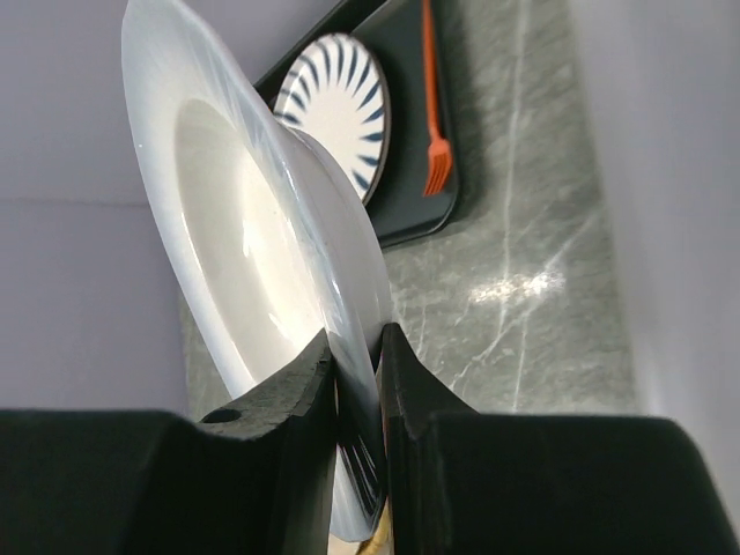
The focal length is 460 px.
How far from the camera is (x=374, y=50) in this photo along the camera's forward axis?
1.406 feet

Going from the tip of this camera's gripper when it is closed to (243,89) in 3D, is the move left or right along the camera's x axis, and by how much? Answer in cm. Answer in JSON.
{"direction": "left", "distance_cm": 2.8}

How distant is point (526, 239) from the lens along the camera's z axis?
12.74 inches

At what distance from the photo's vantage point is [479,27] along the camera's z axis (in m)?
0.34

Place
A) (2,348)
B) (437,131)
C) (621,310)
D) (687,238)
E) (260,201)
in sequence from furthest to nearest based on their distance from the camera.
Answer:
(2,348) → (437,131) → (621,310) → (687,238) → (260,201)

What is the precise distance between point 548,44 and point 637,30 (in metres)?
0.06

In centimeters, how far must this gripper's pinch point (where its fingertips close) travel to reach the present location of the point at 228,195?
10.0

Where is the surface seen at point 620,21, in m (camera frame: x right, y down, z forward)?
(0.146, -0.153, 0.271)

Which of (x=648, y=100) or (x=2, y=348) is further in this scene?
(x=2, y=348)

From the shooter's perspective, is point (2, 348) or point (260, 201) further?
point (2, 348)

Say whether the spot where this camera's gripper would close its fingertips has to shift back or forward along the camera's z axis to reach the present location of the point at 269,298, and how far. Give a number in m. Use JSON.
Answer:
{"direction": "forward", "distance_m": 0.067}

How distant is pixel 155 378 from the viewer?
850 mm

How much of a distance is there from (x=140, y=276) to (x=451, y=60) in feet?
2.43

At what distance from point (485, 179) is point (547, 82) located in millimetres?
78

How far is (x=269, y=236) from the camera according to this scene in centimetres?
20.4

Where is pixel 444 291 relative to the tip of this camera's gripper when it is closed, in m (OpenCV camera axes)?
(0.061, -0.004, 0.233)

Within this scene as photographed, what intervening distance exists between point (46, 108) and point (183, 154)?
1.610 ft

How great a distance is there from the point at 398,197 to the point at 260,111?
0.31 m

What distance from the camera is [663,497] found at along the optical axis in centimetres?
3.0

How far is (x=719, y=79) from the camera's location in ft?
0.78

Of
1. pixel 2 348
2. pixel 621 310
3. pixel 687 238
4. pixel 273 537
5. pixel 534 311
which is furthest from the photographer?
pixel 2 348

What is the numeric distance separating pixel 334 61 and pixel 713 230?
367 millimetres

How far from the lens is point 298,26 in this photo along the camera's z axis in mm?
478

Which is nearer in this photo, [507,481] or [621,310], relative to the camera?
[507,481]

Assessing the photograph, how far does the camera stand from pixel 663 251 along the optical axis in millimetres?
260

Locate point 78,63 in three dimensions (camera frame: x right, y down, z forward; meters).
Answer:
(-0.313, -0.221, 0.467)

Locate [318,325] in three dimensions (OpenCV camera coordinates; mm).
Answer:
(-26, 22, 196)
